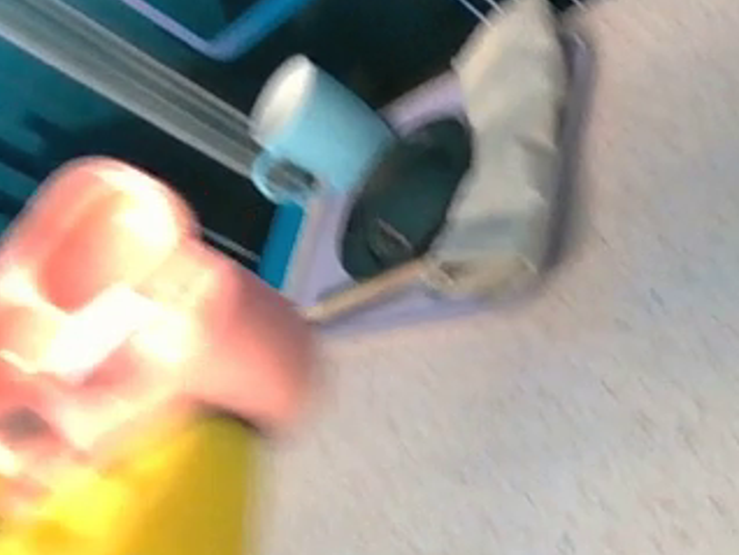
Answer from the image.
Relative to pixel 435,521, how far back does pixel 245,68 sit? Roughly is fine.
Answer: 12in
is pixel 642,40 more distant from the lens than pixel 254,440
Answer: yes
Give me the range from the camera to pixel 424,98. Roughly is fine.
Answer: 32in
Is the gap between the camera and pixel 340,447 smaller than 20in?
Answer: no
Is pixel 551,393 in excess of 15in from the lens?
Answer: yes
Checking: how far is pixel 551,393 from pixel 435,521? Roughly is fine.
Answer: 4in
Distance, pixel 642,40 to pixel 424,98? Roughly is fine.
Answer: 9in
